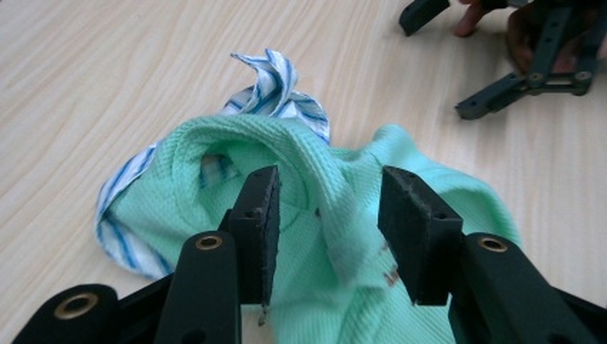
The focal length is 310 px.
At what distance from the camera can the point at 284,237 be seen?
0.17 meters

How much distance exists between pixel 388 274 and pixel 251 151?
9.5 cm

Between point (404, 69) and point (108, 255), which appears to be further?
point (404, 69)

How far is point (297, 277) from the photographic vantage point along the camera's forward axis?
6.05 inches

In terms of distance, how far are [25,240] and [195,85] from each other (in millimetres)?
135

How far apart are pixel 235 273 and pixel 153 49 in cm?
23.4

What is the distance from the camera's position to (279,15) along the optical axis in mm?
269

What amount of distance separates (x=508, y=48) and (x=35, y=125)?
1.210 feet

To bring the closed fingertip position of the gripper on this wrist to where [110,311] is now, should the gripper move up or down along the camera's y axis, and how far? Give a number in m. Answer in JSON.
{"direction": "down", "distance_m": 0.017}

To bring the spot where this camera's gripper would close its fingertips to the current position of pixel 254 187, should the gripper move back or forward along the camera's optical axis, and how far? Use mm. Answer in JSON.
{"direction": "back", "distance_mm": 25}

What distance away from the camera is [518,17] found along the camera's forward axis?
0.26 m

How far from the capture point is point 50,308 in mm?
53

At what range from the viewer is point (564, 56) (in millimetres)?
197

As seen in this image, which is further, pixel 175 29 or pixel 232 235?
pixel 175 29

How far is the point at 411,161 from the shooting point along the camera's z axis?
0.612 feet

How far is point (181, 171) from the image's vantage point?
0.16 m

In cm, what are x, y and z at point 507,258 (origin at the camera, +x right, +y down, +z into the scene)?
(4.2, 1.8, 6.3)

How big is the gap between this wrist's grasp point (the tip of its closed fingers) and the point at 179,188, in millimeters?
85

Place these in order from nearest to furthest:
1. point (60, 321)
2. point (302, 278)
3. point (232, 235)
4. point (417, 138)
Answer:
point (60, 321) < point (232, 235) < point (302, 278) < point (417, 138)

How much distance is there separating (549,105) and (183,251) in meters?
0.29

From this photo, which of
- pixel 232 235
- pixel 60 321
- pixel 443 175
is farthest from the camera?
pixel 443 175

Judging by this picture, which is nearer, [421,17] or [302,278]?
[302,278]

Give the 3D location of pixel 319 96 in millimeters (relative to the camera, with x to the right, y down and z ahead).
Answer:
(12, -56, 229)

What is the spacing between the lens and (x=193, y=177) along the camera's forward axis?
16.6 centimetres

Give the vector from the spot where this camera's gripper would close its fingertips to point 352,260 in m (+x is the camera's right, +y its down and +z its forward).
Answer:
(0.010, 0.028, 0.011)

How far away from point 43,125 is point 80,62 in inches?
2.25

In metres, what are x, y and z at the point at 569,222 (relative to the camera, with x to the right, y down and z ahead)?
(0.171, 0.033, 0.199)
